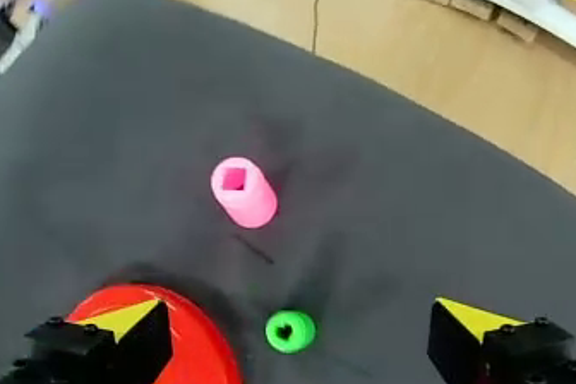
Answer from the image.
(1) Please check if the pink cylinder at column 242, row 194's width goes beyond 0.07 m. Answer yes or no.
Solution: no
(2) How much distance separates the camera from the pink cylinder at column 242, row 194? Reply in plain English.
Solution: I'd estimate 0.241 m.
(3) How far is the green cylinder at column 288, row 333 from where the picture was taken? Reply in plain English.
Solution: I'd say 0.213 m.
